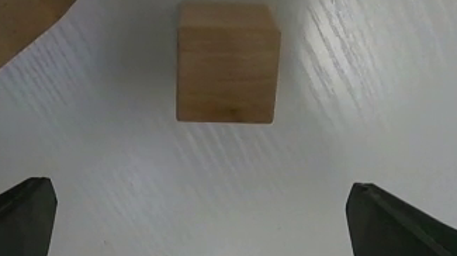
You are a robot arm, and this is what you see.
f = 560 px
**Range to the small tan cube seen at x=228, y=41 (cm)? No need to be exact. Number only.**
16

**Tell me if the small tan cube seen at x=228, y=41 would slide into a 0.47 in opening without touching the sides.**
No.

